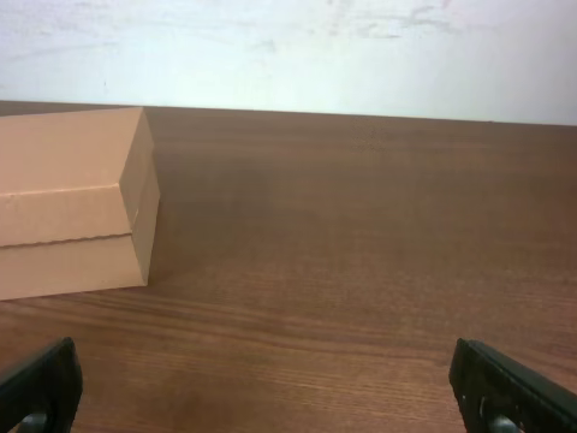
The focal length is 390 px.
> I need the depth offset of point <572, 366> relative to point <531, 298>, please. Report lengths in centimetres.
Looks like -4.7 centimeters.
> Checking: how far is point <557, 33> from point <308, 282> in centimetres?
I get 48.7 centimeters.
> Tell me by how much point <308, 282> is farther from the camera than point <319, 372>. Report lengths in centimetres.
Around 6.5 centimeters deeper.
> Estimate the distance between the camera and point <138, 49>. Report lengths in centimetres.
Maybe 57.3 centimeters.
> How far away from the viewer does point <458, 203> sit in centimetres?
I'd say 42.3 centimeters.
